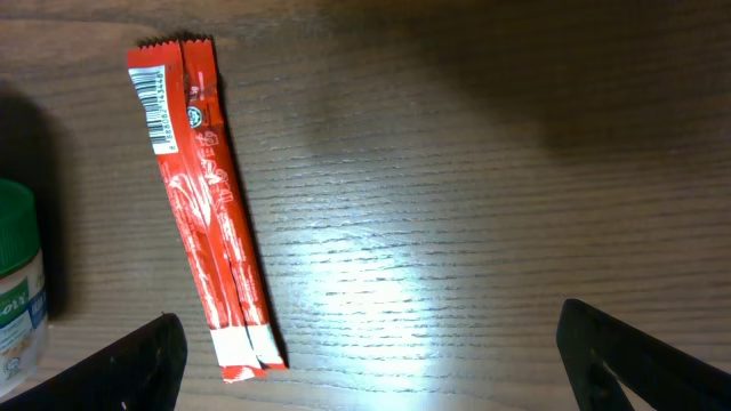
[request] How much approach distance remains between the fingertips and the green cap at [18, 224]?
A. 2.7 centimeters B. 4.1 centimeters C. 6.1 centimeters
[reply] C
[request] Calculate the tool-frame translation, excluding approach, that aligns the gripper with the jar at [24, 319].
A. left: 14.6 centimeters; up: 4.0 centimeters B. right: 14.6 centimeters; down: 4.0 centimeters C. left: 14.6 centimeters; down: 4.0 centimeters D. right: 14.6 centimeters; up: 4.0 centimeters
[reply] C
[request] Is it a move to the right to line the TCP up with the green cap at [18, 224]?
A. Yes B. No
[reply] B
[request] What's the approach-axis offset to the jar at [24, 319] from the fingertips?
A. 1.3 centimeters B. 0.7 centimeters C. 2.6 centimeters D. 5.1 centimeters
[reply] D
